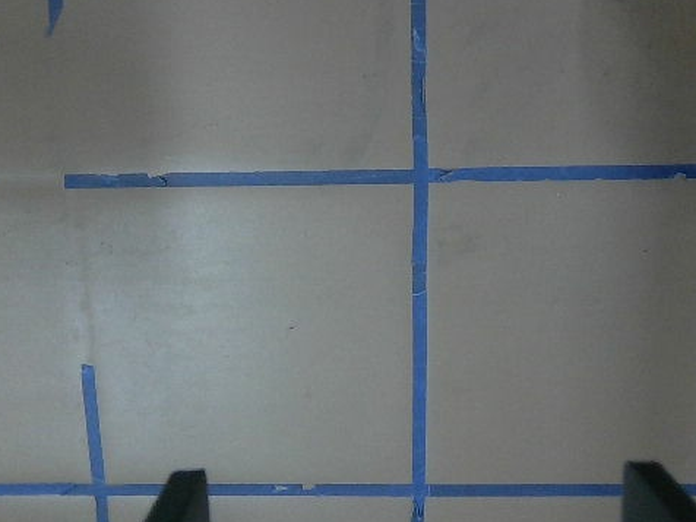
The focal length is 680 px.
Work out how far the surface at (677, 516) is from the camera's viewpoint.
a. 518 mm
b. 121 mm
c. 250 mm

b. 121 mm

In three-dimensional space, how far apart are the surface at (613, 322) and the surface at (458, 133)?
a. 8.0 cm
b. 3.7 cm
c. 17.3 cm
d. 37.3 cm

c. 17.3 cm

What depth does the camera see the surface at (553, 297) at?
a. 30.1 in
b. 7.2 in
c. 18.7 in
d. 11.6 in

c. 18.7 in

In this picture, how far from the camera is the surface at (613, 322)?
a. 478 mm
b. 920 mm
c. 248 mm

a. 478 mm

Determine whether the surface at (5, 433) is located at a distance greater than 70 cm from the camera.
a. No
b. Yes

a. No

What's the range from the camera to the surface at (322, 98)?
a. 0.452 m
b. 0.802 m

a. 0.452 m

